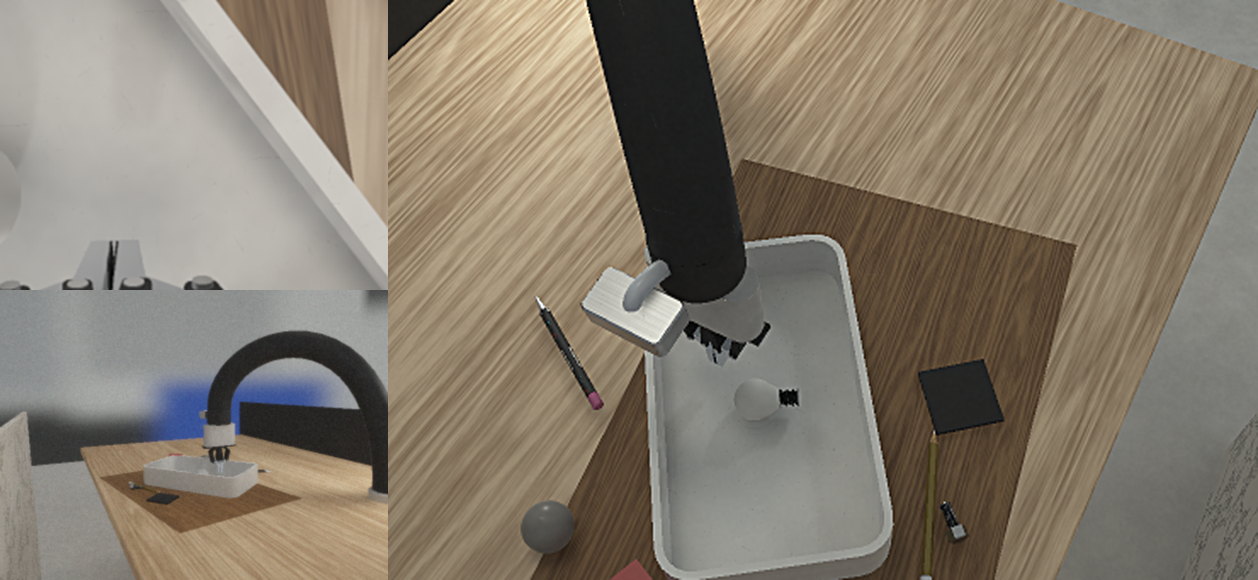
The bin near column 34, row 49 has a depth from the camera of 0.174 metres.
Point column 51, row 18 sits 0.173 metres from the camera.
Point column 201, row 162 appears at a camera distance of 0.186 metres.
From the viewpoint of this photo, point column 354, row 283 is 0.199 metres away.
